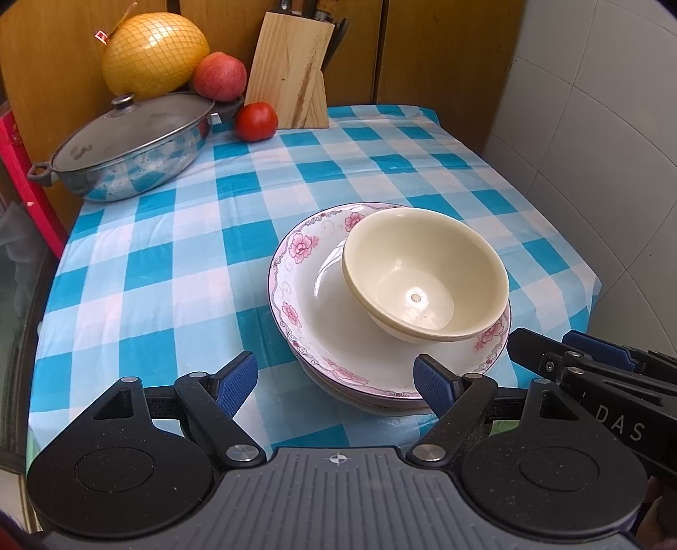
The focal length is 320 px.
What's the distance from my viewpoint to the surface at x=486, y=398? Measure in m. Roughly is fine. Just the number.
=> 0.08
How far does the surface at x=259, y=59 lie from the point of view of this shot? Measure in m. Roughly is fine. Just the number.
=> 0.40
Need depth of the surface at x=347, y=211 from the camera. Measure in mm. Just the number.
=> 276
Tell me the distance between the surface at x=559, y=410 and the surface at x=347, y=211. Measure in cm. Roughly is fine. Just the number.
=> 24
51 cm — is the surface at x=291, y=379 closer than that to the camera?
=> Yes
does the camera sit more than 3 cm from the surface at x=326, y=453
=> Yes
